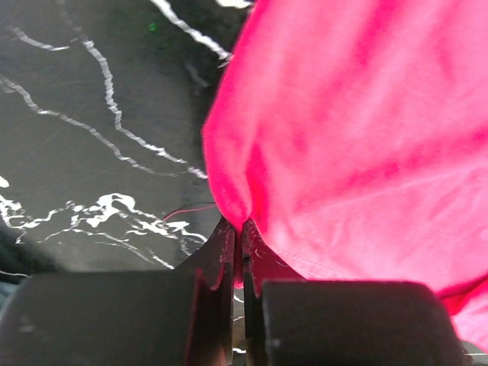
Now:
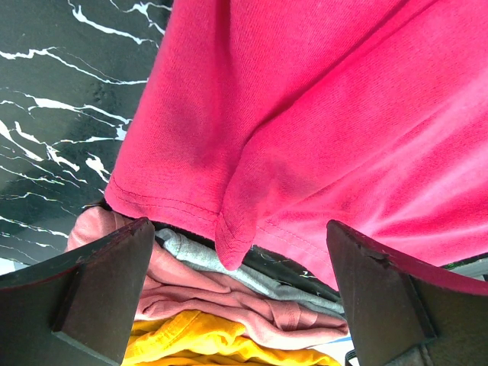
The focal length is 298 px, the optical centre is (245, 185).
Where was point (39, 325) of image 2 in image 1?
on the gripper
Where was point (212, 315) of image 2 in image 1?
out of view
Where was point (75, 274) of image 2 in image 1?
on the gripper
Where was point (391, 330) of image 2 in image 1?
on the gripper
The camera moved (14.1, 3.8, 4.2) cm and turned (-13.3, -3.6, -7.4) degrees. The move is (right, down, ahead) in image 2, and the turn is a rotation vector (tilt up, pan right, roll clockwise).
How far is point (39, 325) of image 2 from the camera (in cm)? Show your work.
In image 1: it moves with the camera, so can't triangulate
Estimated depth ≈ 6.4 cm
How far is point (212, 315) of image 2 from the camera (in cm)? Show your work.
In image 1: out of view, so can't triangulate
Estimated depth ≈ 20.6 cm
